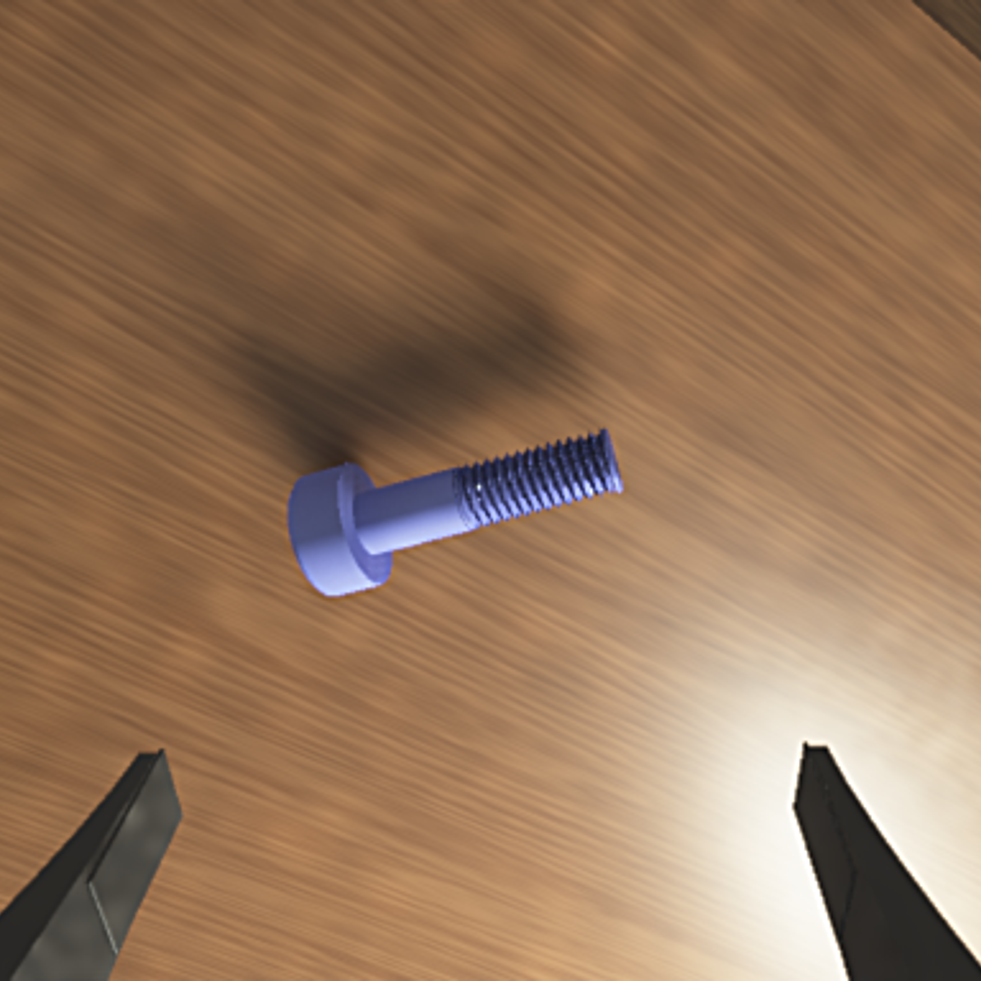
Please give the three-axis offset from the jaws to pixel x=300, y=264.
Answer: 60 mm to the left; 46 mm up; 148 mm forward.
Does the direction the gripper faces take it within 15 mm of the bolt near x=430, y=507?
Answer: No.
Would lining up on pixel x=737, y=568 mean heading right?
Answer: Yes.
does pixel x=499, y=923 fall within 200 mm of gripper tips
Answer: No.
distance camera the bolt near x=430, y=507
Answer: 245 mm.
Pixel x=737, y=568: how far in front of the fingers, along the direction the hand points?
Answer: 149 mm.
